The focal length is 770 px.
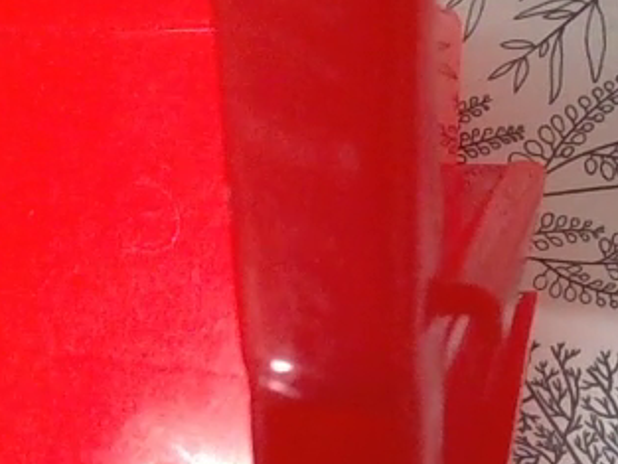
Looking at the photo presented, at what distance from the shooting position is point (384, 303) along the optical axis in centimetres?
4.4

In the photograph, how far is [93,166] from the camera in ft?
0.392

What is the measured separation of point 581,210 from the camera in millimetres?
114

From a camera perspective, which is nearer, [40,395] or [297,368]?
[297,368]

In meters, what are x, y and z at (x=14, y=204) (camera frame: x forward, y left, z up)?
(0.126, 0.047, 0.004)

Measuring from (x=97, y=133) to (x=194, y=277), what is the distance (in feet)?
0.086

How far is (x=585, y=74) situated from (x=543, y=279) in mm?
31

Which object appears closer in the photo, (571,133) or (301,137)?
(301,137)

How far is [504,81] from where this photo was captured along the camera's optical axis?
0.115 metres

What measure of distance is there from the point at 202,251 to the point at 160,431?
33 millimetres

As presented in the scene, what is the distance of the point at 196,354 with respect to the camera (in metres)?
0.123

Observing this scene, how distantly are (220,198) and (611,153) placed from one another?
0.058 m

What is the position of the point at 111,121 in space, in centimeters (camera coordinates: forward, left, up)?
(11.6, 2.9, 1.6)

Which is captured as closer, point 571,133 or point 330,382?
point 330,382

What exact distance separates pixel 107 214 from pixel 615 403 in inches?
3.31

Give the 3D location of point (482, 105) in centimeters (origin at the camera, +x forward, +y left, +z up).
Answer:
(11.6, -2.6, 1.9)

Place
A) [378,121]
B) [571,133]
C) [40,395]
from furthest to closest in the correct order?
1. [40,395]
2. [571,133]
3. [378,121]

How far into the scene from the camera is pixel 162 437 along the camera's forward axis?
0.129 m

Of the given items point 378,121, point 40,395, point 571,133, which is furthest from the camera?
point 40,395

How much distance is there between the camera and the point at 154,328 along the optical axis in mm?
124

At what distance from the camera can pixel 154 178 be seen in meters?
0.117

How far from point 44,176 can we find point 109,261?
1.7 centimetres

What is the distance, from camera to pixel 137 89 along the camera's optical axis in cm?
11.4
